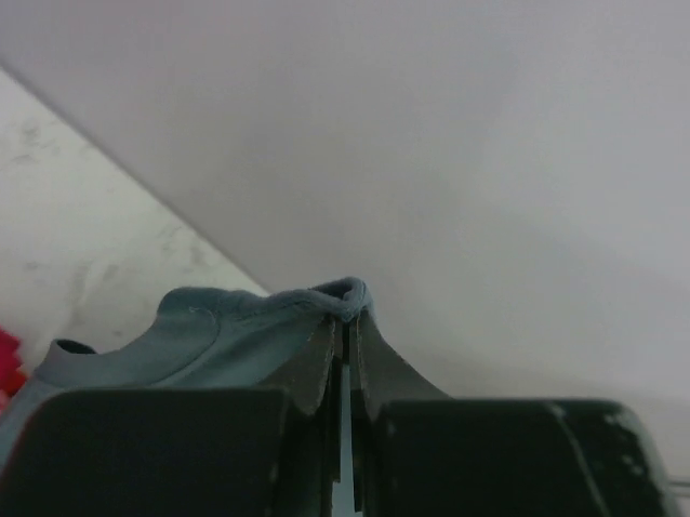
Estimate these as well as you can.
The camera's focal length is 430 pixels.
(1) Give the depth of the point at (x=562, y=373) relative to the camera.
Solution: I'd say 60.8 centimeters.
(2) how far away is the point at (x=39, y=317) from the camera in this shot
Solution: I'd say 43.1 centimeters.
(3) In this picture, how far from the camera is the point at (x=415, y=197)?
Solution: That's 44.0 centimeters.
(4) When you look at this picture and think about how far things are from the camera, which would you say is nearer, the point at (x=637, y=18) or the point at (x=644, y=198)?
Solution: The point at (x=637, y=18), I think.
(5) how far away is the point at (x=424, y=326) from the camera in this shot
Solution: Estimated at 61.8 centimeters.
